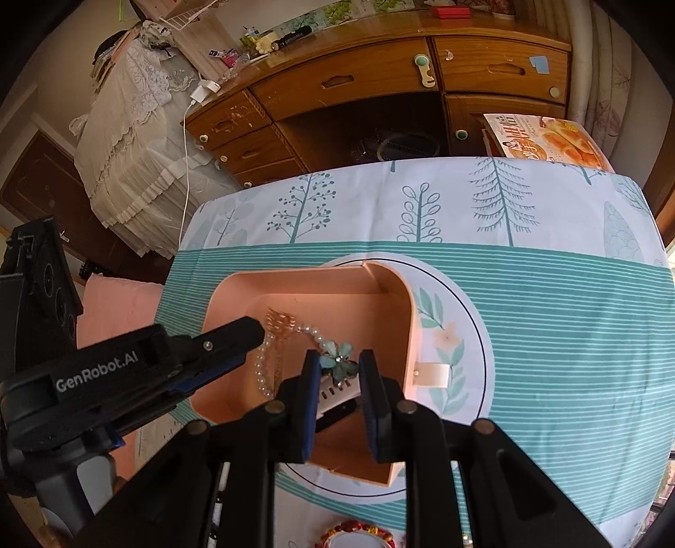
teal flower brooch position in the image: 337,362
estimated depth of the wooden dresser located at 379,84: 47.5cm
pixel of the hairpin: 280,324
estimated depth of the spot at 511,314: 15.7cm
